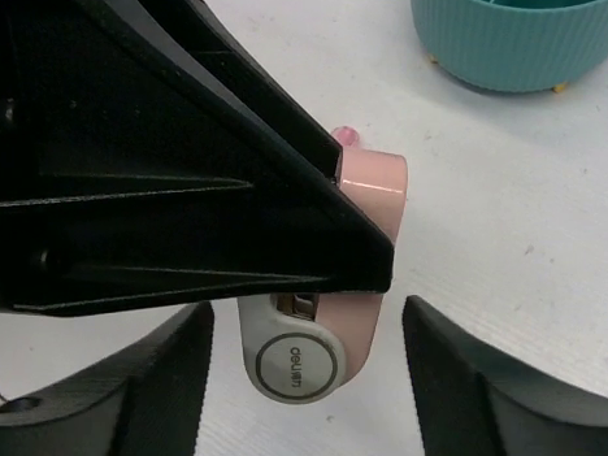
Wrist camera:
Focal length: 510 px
[INFO] farther target (point x=546, y=429, point x=489, y=179): Point x=489, y=179
[INFO] point x=234, y=291-point x=338, y=125 closer to camera: Point x=234, y=291
[INFO] point x=85, y=146 distance from viewpoint: 10.2 cm
[INFO] point x=463, y=265 z-depth: 31.9 cm
